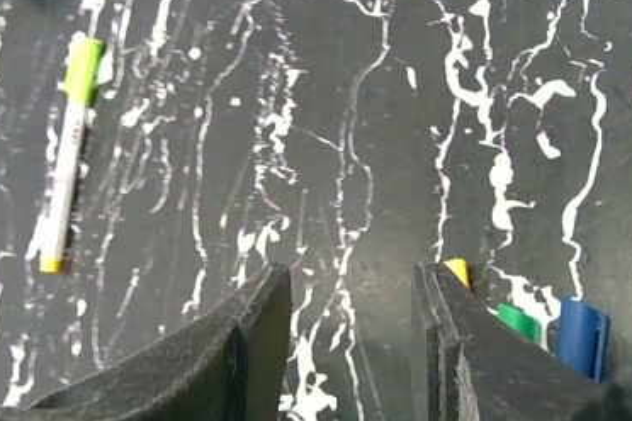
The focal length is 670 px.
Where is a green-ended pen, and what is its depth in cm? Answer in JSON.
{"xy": [84, 61], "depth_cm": 40.2}
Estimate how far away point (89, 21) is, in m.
0.426
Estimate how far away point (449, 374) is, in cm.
8.6
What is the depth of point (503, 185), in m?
0.247
